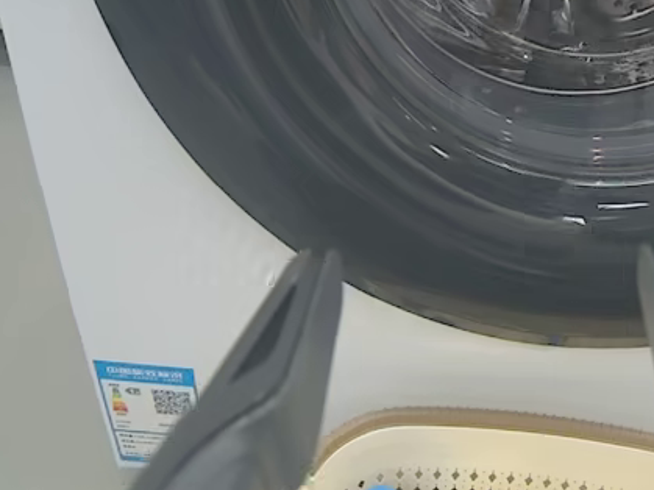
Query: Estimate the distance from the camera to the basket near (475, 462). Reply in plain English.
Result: It's 48.7 cm away.
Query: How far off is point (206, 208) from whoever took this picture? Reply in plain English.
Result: About 42.3 cm.
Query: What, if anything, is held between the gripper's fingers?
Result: Nothing.
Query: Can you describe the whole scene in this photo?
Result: A gripper's grey fingers reach toward the front of a white washing machine with a large dark round door. A blue and white label is stuck on the machine's lower left, and a cream basket with small holes sits at the bottom of the view.
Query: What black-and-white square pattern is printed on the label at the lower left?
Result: It is a QR code.
